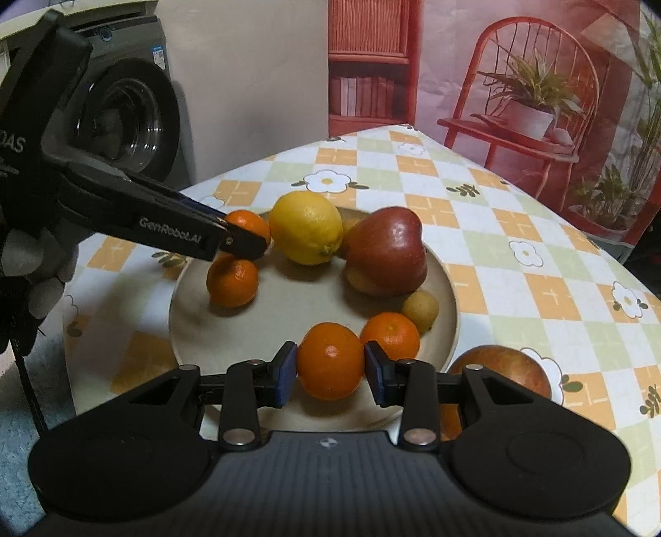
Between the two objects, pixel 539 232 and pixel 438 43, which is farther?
pixel 438 43

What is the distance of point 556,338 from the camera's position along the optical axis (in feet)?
0.647

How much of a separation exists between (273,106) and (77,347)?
102.4 cm

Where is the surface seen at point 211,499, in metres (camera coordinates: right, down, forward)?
(-0.019, 0.037, 0.037)

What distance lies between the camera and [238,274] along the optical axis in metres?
0.196

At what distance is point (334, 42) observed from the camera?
0.553 m

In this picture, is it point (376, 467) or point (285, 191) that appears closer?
point (376, 467)

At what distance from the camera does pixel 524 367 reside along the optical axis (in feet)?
0.402

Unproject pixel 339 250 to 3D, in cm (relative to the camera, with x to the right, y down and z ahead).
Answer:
(0.8, -1.6, 22.4)

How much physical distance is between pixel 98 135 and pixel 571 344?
1.195 metres

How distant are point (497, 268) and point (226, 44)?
3.573ft

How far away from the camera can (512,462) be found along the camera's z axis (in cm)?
4.2

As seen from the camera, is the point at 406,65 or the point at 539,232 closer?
the point at 539,232

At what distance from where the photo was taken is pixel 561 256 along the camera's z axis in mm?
270

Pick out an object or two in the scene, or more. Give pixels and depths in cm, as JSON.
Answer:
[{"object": "washing machine", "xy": [124, 112], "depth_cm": 77.3}, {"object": "red apple", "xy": [386, 258], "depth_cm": 18.5}, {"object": "small yellow fruit", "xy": [420, 308], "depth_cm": 18.9}, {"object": "yellow lemon", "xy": [307, 227], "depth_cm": 20.9}, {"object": "beige plate", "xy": [289, 314], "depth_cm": 21.1}]

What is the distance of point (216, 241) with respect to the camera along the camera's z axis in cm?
14.0

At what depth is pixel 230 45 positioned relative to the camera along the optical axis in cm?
81.2

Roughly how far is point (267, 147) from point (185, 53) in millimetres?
516
